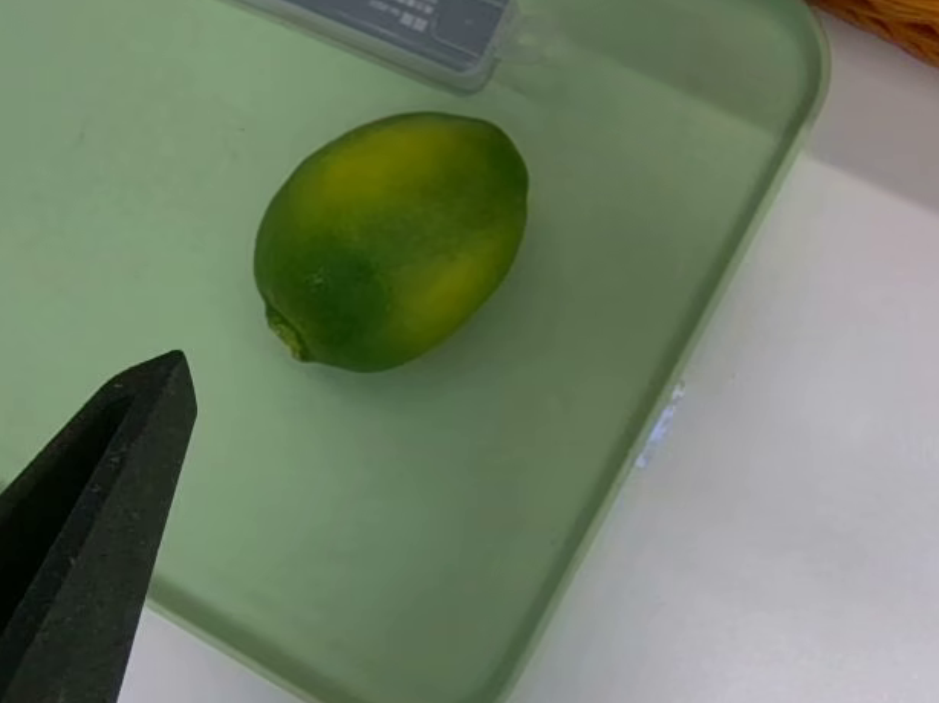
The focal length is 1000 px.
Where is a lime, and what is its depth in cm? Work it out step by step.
Pixel: (392, 228)
Endpoints: (268, 320), (519, 153)
Size in pixels = sqrt((519 - 268)^2 + (320 - 153)^2) = 301 px
Actual size: about 8.6 cm
Depth = focal length * actual size / size in pixels = 1000 * 8.6 / 301 = 28.6 cm
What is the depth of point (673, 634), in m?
0.304
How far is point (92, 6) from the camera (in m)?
0.352
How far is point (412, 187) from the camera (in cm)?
26.9
